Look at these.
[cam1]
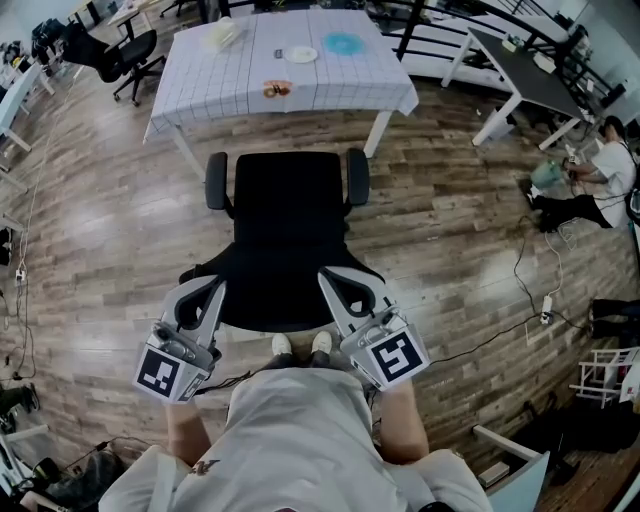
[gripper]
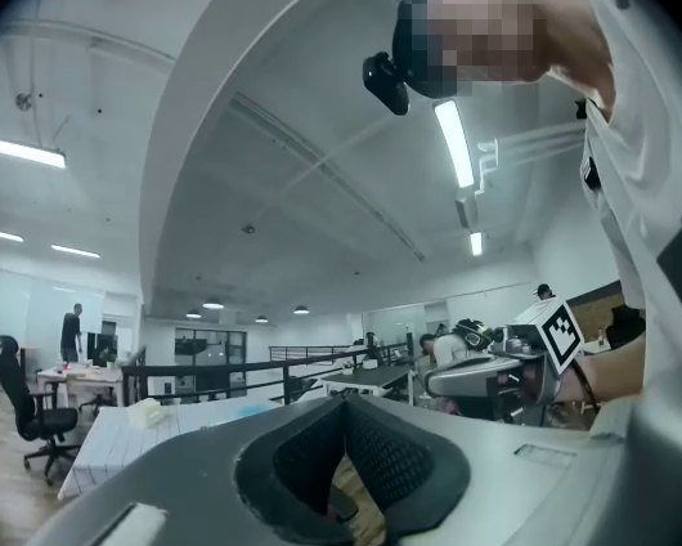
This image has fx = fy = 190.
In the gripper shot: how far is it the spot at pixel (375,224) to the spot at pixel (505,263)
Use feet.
Close to 11.9 ft.
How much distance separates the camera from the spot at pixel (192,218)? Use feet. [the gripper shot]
10.2 ft from the camera.
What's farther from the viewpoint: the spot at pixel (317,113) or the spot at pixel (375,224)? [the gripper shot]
My answer is the spot at pixel (375,224).
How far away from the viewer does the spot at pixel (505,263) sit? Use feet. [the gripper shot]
About 14.0 ft from the camera.
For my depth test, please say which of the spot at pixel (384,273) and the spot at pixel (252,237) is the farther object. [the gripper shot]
The farther one is the spot at pixel (384,273).
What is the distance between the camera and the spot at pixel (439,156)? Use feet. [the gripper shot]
About 7.7 ft from the camera.
